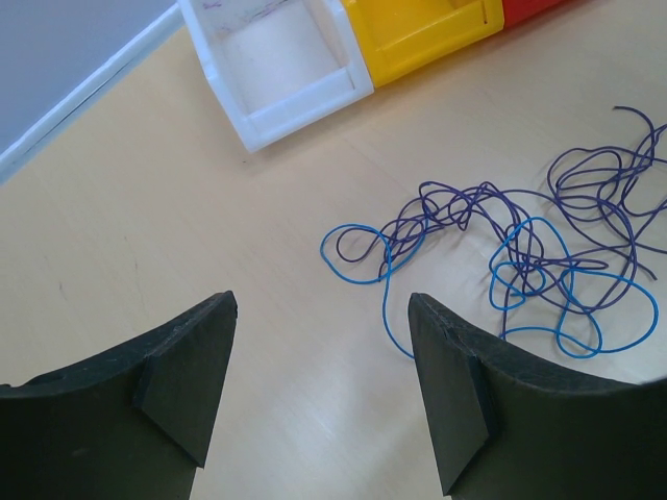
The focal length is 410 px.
**How far must the fingertips go to be at the white bin at (283, 65)? Reply in plain English.**
13 inches.

**The yellow bin at (403, 35) sits on which side of the fingers, left or right? Reply in plain English.**
Confirmed: right.

